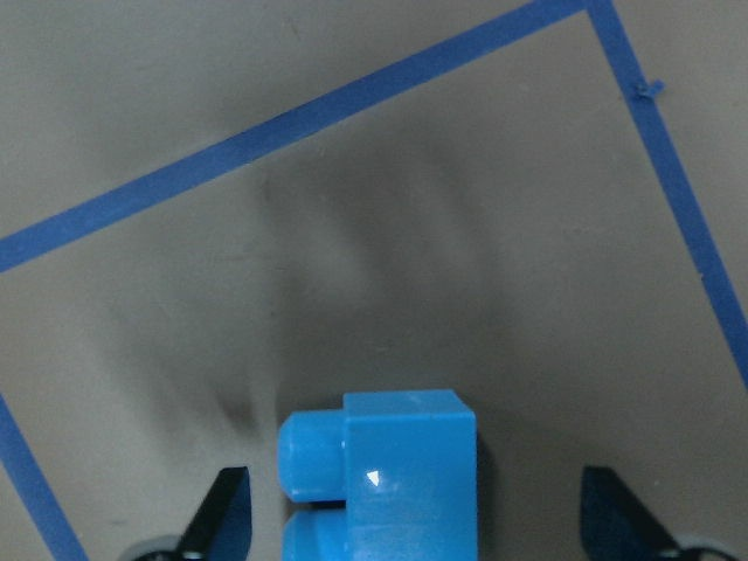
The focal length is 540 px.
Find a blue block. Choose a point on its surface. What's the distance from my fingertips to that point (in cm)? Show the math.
Where the fingertips would meet: pixel (419, 477), depth ~ 16.0 cm
Blue block: pixel (393, 455), depth ~ 15.4 cm
Forward = object depth - fingertip depth = 15.4 - 16.0 = -0.6 cm
Right of the fingertips ~ -0.8 cm
Down from the fingertips ~ -0.8 cm
Straight-line distance = sqrt(forward**2 + right**2 + down**2) = sqrt((-0.6)**2 + (-0.8)**2 + (-0.8)**2) = 1.3 cm
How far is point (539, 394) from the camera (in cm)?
18.9
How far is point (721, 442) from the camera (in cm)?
19.5
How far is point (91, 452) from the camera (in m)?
0.178
